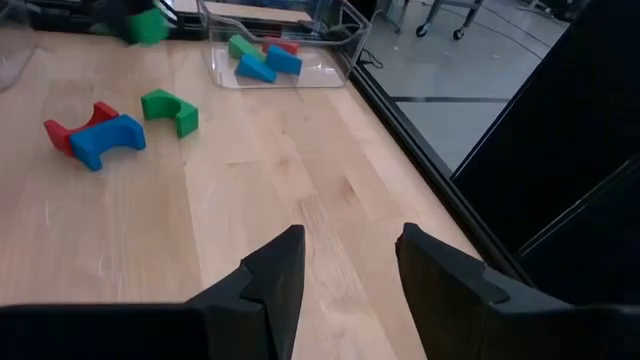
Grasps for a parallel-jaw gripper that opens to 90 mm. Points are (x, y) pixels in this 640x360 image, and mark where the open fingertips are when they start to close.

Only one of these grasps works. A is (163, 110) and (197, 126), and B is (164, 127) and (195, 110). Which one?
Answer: B

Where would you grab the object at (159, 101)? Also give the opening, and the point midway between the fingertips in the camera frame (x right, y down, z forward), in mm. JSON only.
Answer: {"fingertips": [[137, 107], [202, 130]], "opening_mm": 87, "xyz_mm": [-187, -76, 396]}

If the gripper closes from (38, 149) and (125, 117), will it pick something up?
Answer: Yes

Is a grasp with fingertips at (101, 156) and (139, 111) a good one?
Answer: No

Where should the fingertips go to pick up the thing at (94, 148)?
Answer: [[78, 123], [117, 155]]

